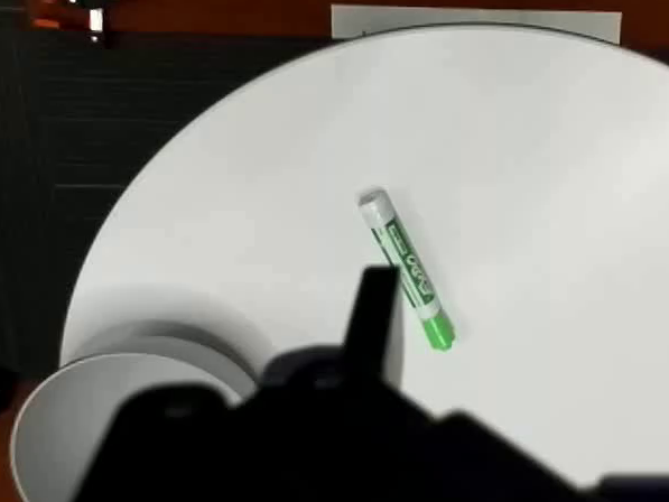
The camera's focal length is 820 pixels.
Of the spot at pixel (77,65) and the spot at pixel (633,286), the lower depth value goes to the spot at pixel (633,286).
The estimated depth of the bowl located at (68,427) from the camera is 25 inches.
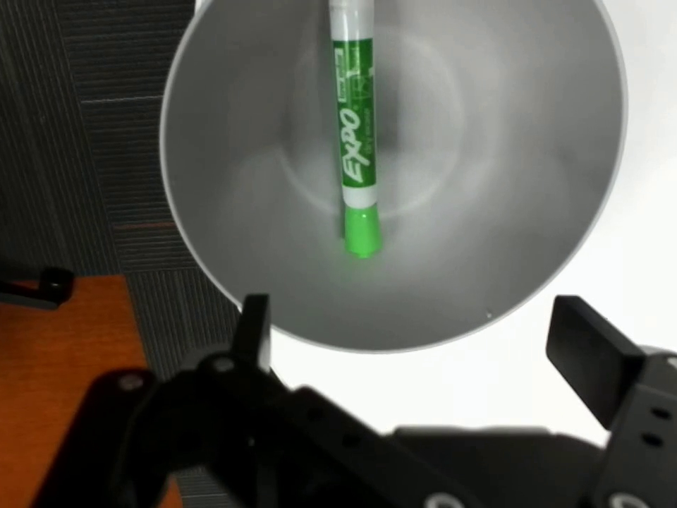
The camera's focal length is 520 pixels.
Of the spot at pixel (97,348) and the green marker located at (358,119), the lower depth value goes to the green marker located at (358,119).
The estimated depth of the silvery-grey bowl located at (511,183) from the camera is 10 inches.
